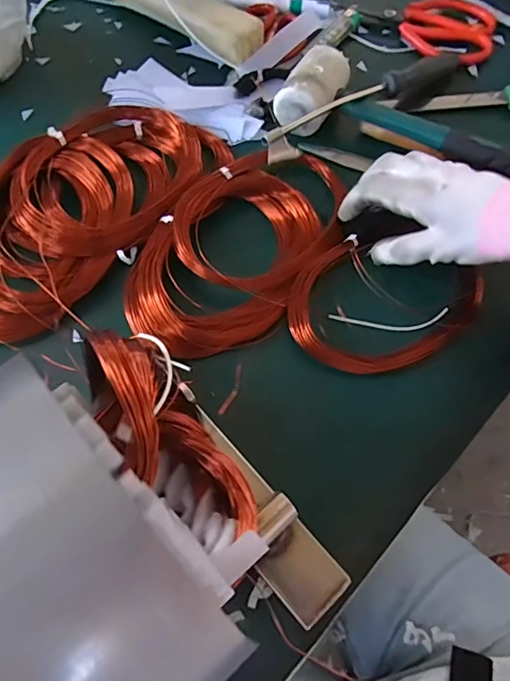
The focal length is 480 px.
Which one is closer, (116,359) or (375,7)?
(116,359)

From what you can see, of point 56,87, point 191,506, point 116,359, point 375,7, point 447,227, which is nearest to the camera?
point 116,359

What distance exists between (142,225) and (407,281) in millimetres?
218

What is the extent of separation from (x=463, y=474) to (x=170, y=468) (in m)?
0.926

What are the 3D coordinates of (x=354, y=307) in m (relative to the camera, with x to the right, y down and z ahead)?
(0.077, -0.025, 0.371)

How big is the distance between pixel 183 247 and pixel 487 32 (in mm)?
396

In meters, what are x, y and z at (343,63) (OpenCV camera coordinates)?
(0.077, -0.243, 0.424)

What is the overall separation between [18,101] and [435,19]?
1.375 feet

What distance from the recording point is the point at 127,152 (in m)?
0.417

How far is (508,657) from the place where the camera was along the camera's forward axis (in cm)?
40.9

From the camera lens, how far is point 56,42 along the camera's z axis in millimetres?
493

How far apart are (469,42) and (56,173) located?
42.0 centimetres

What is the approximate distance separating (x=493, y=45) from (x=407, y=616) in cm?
55.8

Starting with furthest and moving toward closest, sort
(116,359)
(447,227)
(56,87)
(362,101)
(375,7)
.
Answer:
(375,7) > (56,87) > (362,101) > (447,227) > (116,359)

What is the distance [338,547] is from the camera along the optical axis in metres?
0.316

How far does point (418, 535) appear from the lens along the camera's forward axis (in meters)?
0.477

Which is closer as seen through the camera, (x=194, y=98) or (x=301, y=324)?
(x=301, y=324)

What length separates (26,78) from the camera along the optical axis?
47.3cm

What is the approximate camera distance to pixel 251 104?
447 mm

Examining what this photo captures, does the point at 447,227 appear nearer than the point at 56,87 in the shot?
Yes

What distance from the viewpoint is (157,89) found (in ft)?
1.446

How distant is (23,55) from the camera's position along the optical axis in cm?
47.9

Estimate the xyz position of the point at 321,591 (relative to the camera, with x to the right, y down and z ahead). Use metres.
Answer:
(0.038, 0.143, 0.274)
